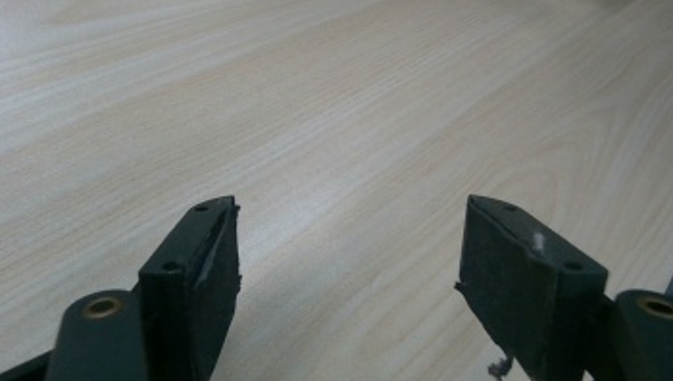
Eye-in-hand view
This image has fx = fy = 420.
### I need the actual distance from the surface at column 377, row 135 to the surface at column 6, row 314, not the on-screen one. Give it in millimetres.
142 mm

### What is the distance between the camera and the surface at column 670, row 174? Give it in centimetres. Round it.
23 cm

